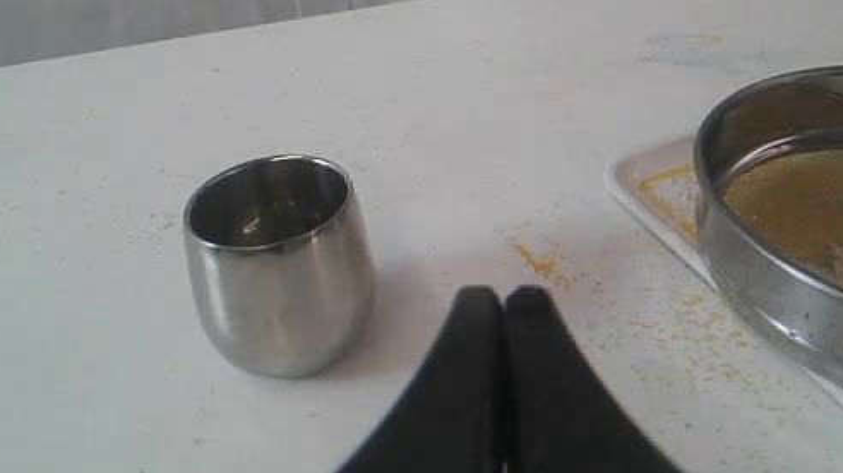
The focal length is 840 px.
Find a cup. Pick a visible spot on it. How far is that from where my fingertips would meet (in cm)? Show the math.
Where the fingertips would meet: pixel (502, 348), depth ≈ 12.0 cm
Cup: pixel (281, 273), depth ≈ 32.2 cm
Forward = object depth − fingertip depth = 32.2 − 12.0 = 20.2 cm
Right of the fingertips ≈ -8.1 cm
Down from the fingertips ≈ 2.5 cm
Straight-line distance = √(forward² + right² + down²) = √(20.2² + (-8.1)² + 2.5²) = 21.9 cm
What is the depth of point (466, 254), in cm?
42.5
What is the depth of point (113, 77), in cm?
64.0
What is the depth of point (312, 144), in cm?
52.7
